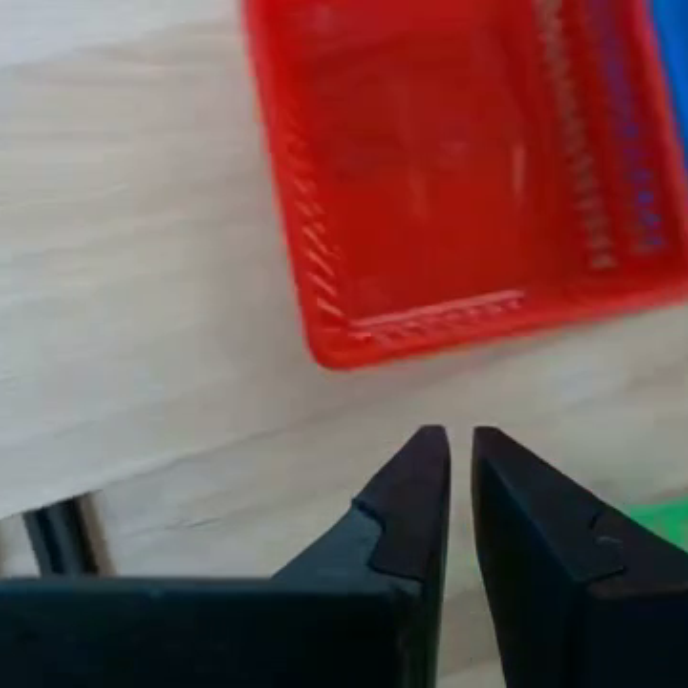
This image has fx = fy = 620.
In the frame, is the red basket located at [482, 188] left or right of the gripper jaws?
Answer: right
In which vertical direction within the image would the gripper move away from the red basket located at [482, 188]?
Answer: down
